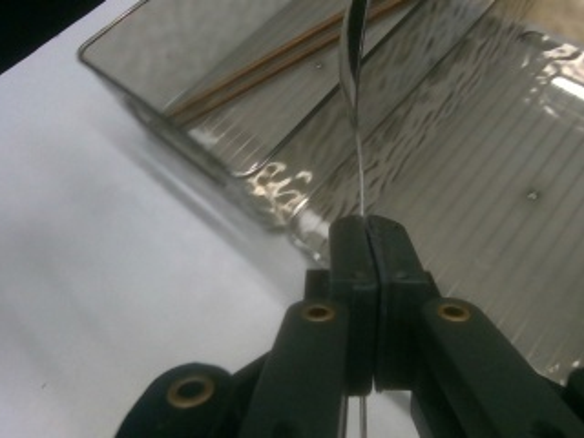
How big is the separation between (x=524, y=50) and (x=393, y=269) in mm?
289

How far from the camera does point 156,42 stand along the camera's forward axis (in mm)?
287

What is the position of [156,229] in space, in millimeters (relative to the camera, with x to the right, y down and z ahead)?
(-92, 7, 280)

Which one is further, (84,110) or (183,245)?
(84,110)

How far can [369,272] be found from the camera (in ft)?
0.264

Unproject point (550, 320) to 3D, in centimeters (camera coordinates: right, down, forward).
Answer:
(14.2, 5.6, 20.5)

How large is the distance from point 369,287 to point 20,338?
0.271m

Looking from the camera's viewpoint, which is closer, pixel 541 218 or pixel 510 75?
pixel 541 218

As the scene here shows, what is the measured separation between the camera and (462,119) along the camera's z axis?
0.875ft

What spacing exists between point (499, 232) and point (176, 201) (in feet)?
0.704

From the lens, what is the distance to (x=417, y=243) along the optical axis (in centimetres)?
23.7

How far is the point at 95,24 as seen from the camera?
38.7cm

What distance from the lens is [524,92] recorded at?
26.7 cm

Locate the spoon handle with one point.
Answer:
(356,110)

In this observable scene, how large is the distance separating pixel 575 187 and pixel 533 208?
0.104 feet

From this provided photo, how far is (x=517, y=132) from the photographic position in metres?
0.255

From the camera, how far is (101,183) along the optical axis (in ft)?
1.002

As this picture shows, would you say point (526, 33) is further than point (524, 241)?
Yes
